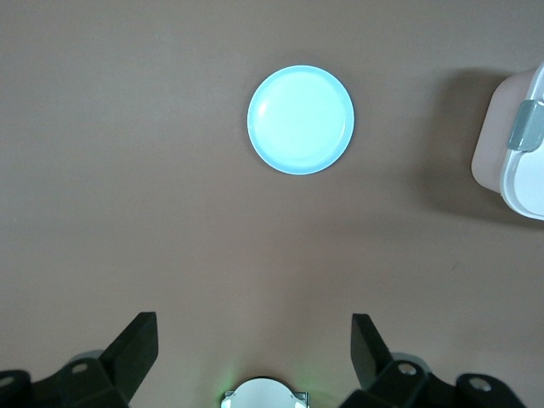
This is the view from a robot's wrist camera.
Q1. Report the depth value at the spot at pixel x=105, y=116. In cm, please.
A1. 60.3 cm

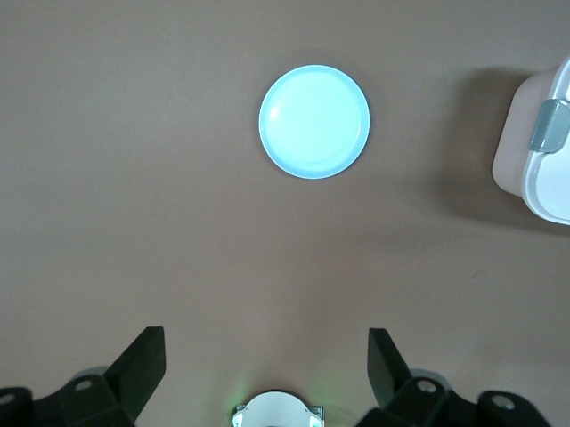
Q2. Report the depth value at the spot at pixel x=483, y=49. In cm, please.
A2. 55.5 cm

